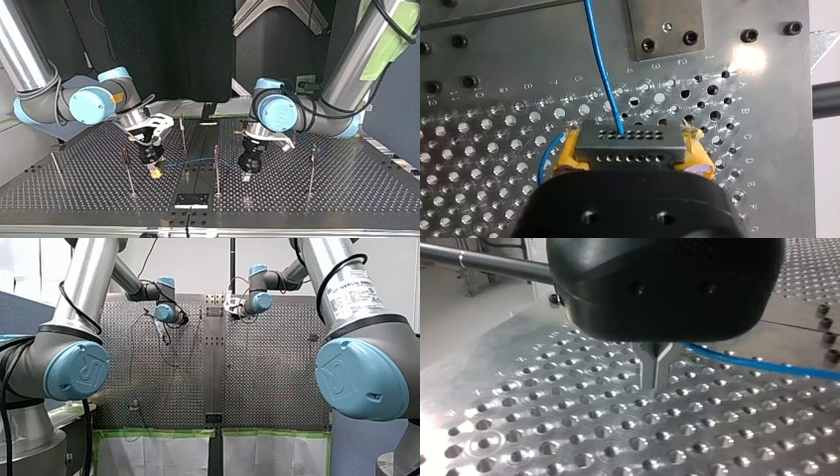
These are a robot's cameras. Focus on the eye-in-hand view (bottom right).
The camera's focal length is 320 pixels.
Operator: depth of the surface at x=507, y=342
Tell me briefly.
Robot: Along the camera's viewing axis, the surface at x=507, y=342 is 9.6 inches out.
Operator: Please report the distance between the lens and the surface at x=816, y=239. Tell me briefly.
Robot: From where the picture was taken, the surface at x=816, y=239 is about 22.2 inches away.
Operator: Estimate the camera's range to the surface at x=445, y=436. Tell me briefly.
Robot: The estimated depth of the surface at x=445, y=436 from the camera is 6.4 inches.
